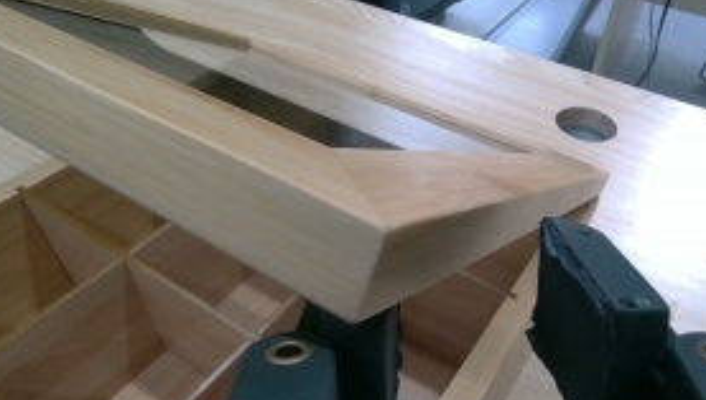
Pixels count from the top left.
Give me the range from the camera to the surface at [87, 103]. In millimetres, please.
91mm
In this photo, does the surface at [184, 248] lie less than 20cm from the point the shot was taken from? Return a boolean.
False
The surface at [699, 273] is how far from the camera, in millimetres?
309mm
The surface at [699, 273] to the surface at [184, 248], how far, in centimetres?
28.9cm
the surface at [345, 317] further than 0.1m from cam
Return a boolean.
False
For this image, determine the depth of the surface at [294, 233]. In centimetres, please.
7.6cm
